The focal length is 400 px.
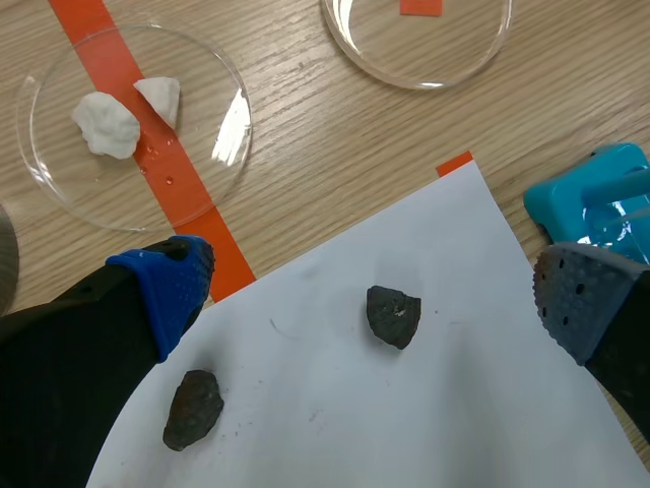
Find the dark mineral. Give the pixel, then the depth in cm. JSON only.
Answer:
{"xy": [393, 315], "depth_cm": 16.0}

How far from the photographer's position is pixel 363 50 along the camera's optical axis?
0.185 metres

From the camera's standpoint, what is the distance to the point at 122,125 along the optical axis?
0.512 ft

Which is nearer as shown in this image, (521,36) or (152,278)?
(152,278)

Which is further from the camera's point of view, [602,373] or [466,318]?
[466,318]

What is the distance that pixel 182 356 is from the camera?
16.5 cm

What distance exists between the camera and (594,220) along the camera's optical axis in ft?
0.585

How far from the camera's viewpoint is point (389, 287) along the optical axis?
0.179m

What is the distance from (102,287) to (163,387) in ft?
0.336

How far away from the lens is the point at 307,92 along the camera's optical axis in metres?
0.181

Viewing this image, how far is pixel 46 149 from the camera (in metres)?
0.164

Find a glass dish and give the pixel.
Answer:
[61,173]

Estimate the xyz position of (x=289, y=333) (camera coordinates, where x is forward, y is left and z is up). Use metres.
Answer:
(0.172, 0.017, -0.035)

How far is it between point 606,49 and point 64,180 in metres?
0.266

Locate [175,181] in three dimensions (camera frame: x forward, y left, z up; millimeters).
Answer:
(170, 66, 30)

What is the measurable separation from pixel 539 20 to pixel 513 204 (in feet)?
0.315

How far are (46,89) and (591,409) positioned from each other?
282 mm

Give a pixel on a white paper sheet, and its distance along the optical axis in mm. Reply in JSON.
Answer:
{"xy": [406, 427], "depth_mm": 175}

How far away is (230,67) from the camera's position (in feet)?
0.581
